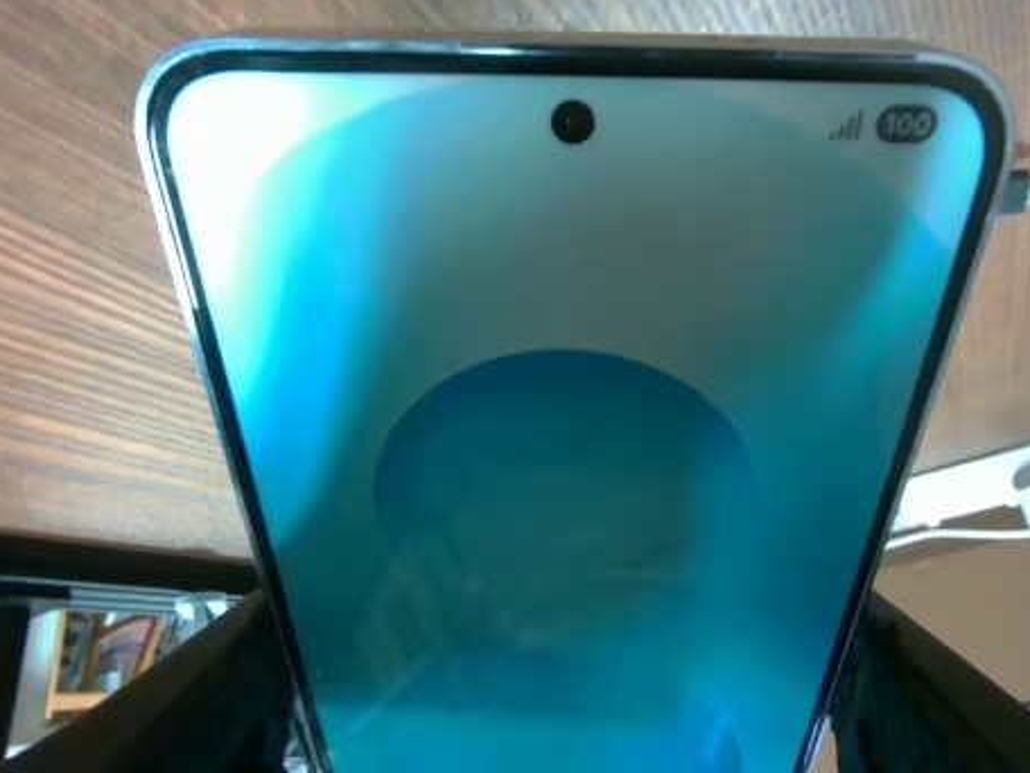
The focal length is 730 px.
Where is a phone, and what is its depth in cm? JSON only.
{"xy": [572, 267], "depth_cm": 6.7}
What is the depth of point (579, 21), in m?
0.142
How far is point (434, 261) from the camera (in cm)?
6.6
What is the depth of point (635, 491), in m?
0.078
